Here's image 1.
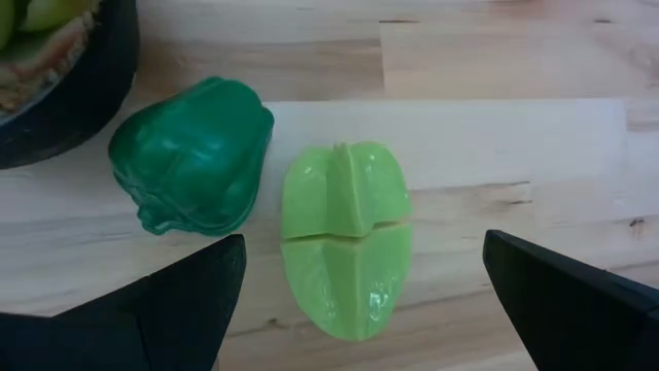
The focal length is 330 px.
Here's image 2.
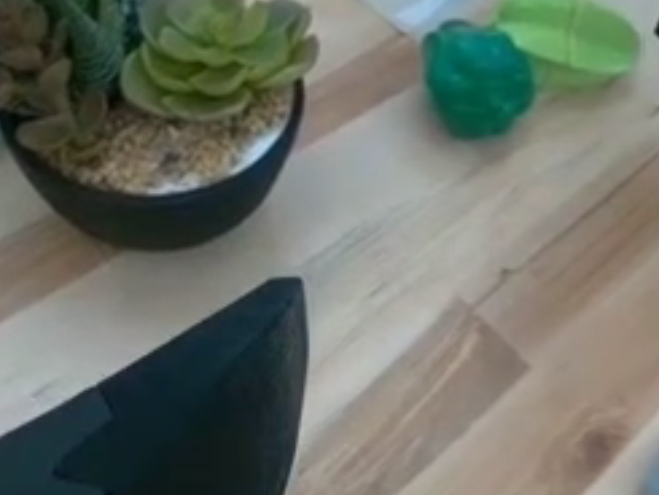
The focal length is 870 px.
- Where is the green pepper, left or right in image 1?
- left
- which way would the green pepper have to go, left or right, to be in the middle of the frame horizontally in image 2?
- left
